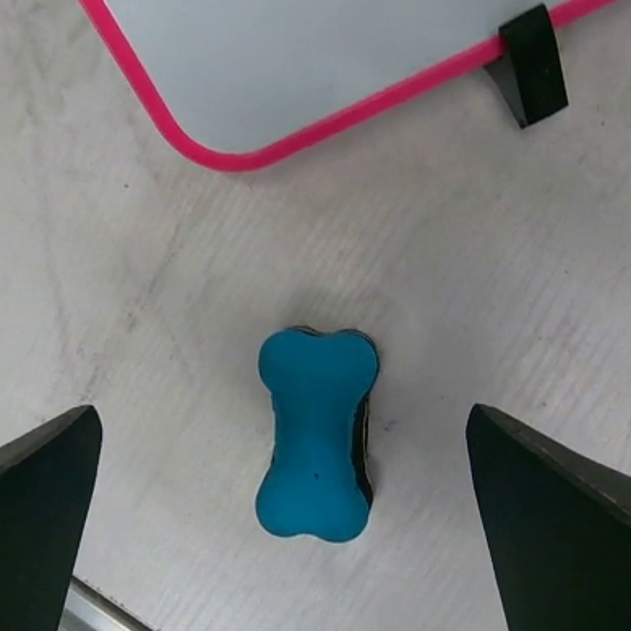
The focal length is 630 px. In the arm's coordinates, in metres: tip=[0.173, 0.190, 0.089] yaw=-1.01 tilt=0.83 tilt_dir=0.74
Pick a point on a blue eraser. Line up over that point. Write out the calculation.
Blue eraser: at (320, 377)
Spot straight below the gripper: (319, 389)
Offset right in the picture ≈ 0.000 m
Offset up in the picture ≈ 0.004 m
Picture right, in the arm's axes = (cos(yaw), sin(yaw)) = (cos(-1.01), sin(-1.01)) = (0.532, -0.847)
Picture up, in the arm's axes = (-sin(yaw), cos(yaw)) = (0.847, 0.532)
Move = offset right × picture right + offset up × picture up = 0.000 × (0.532, -0.847) + 0.004 × (0.847, 0.532) = (0.003, 0.002) m
Target = tip + move = (0.173, 0.190) + (0.003, 0.002) = (0.176, 0.192) m
Distance to move = √(0.003² + 0.002²) = 0.004 m
Lined up before the move (within 0.02 m)? 0.004 < 0.02, so yes
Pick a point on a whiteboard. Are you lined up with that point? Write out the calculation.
Whiteboard: at (255, 55)
Spot straight below the gripper: (319, 389)
Offset right in the picture ≈ -0.015 m
Offset up in the picture ≈ 0.099 m
Picture right, in the arm's axes = (cos(yaw), sin(yaw)) = (cos(-1.01), sin(-1.01)) = (0.532, -0.847)
Picture up, in the arm's axes = (-sin(yaw), cos(yaw)) = (0.847, 0.532)
Move = offset right × picture right + offset up × picture up = -0.015 × (0.532, -0.847) + 0.099 × (0.847, 0.532) = (0.076, 0.065) m
Target = tip + move = (0.173, 0.190) + (0.076, 0.065) = (0.249, 0.255) m
Distance to move = √(0.076² + 0.065²) = 0.100 m
Lined up (within 0.02 m)? 0.100 ≥ 0.02, so no
